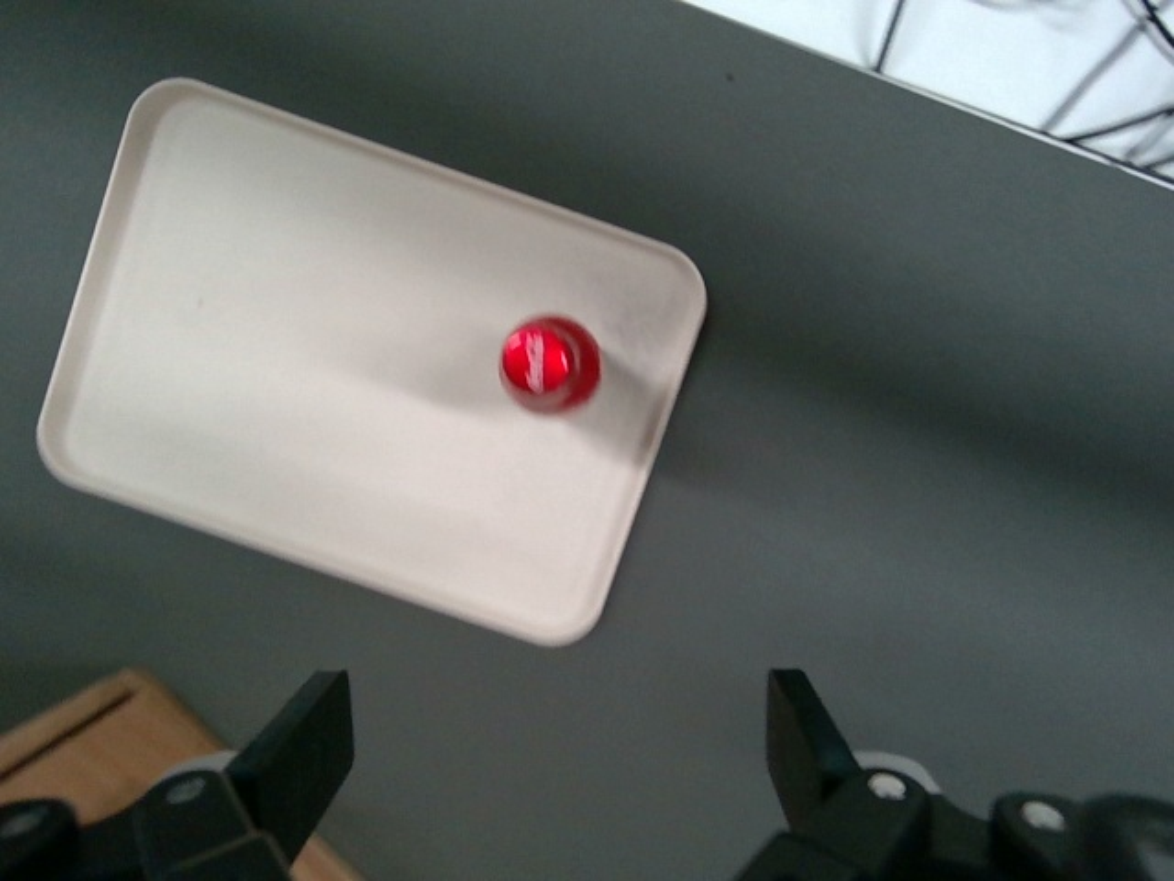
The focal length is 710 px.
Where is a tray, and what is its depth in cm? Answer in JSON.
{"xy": [277, 349], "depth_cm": 45.5}
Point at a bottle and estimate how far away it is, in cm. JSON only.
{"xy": [547, 364], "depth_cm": 29.5}
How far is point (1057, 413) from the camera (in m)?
0.471
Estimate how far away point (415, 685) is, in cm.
47.1
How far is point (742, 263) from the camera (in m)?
0.460
